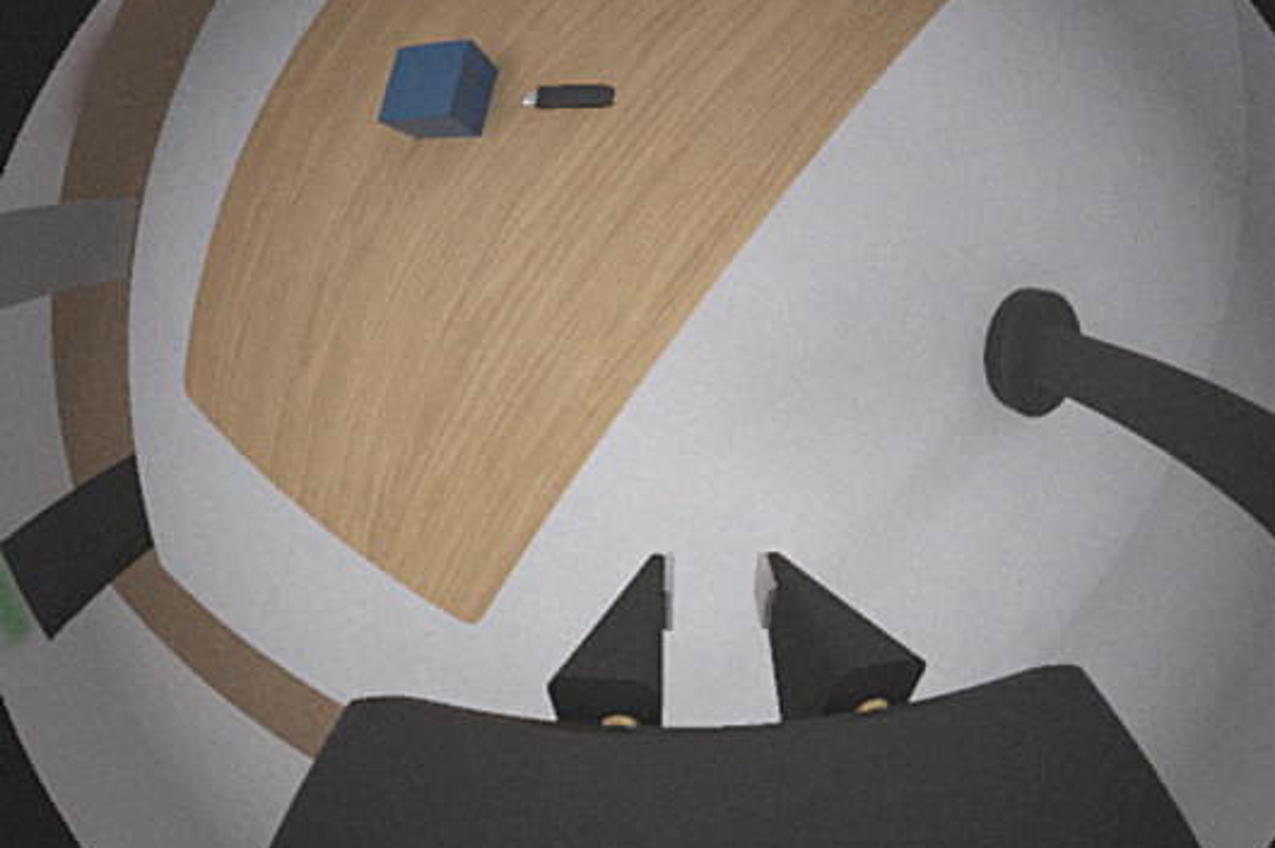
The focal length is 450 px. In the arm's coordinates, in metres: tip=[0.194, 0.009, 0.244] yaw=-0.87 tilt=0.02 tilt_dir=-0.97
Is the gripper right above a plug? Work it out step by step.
Plug: at (572, 97)
Going straight down, the gripper lands at: (686, 399)
Error right in the picture: about -0.061 m
Error up in the picture: about 0.172 m
Picture right, in the arm's axes = (cos(yaw), sin(yaw)) = (cos(-0.87), sin(-0.87)) = (0.645, -0.764)
Picture up, in the arm's axes = (-sin(yaw), cos(yaw)) = (0.764, 0.645)
Move = error right * picture right + error up * picture up = -0.061 * (0.645, -0.764) + 0.172 * (0.764, 0.645) = (0.092, 0.158) m
Target = tip + move = (0.194, 0.009) + (0.092, 0.158) = (0.286, 0.167) m
Length of the move = sqrt(0.092^2 + 0.158^2) = 0.183 m
Lined up (within 0.02 m)? 0.183 >= 0.02, so no
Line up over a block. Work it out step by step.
Block: at (439, 90)
Going straight down, the gripper lands at: (686, 399)
Error right in the picture: about -0.120 m
Error up in the picture: about 0.172 m
Picture right, in the arm's axes = (cos(yaw), sin(yaw)) = (cos(-0.87), sin(-0.87)) = (0.645, -0.764)
Picture up, in the arm's axes = (-sin(yaw), cos(yaw)) = (0.764, 0.645)
Move = error right * picture right + error up * picture up = -0.120 * (0.645, -0.764) + 0.172 * (0.764, 0.645) = (0.054, 0.203) m
Target = tip + move = (0.194, 0.009) + (0.054, 0.203) = (0.248, 0.212) m
Length of the move = sqrt(0.054^2 + 0.203^2) = 0.210 m
Lined up before the move (within 0.02 m)? 0.210 >= 0.02, so no
